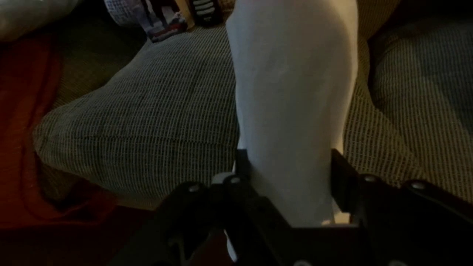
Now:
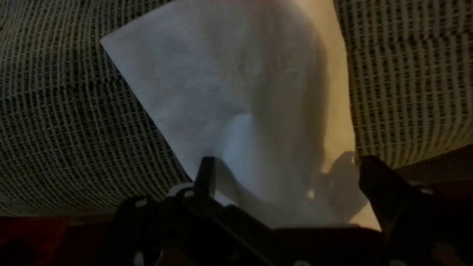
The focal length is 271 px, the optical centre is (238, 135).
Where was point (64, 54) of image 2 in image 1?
[174, 122]
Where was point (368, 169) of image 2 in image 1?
on the gripper
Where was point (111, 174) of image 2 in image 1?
[176, 182]
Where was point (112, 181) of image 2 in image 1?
[175, 186]
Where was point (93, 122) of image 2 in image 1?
[177, 156]
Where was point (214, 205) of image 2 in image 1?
on the gripper
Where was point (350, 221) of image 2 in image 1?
hidden
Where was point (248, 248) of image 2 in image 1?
on the gripper
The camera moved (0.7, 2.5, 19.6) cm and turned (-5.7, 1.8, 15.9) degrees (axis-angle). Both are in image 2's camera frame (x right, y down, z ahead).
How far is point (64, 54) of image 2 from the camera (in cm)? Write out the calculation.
Match in image 1: (174, 122)
Lens distortion: small
Corrected for the turn = (174, 122) rotated by (5.7, -1.8, -15.9) degrees = (160, 114)
Disparity in x = 160 - 64 = 96 px
Pixels from centre = 160 - 238 = -78 px
Depth = (focal length * move right - pixels from centre * move ahead) / disparity = (271 * 0.7 - (-78) * 19.6) / 96 = (189.7 - (-1528.8)) / 96 = 1718.5 / 96 = 17.9 cm
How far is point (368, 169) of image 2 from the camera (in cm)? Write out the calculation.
Match in image 1: it moves with the camera, so can't triangulate
Depth ~ 15.0 cm
